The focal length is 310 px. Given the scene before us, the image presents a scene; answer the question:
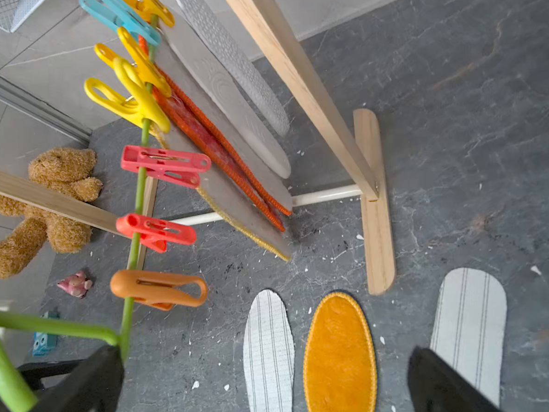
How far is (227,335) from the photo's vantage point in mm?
437

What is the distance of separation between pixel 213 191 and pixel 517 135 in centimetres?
32.4

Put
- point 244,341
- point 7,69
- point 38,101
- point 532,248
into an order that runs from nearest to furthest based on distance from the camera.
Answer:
point 532,248 → point 244,341 → point 7,69 → point 38,101

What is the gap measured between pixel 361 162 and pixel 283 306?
0.199m

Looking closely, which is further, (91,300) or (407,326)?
(91,300)

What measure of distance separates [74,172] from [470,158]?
77.6cm

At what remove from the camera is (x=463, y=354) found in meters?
0.301

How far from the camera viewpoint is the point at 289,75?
0.200 metres

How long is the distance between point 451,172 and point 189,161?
0.296 metres

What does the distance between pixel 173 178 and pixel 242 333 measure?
0.889ft

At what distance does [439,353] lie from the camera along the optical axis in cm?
31.0

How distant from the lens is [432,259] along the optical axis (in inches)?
13.34

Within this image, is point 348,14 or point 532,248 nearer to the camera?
point 532,248

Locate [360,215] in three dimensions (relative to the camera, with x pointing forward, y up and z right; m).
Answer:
(0.392, -0.010, 0.107)

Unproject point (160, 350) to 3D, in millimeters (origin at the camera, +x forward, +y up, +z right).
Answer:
(486, -205, -175)

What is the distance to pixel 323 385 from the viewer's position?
0.348 metres

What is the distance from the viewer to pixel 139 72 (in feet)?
0.723

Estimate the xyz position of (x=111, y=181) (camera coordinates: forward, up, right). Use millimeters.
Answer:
(711, 54, -379)

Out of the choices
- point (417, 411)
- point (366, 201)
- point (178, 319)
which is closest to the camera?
point (417, 411)

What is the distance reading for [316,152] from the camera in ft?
1.477

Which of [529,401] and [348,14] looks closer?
[529,401]

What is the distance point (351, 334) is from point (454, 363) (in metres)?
0.096

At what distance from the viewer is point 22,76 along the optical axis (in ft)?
2.230
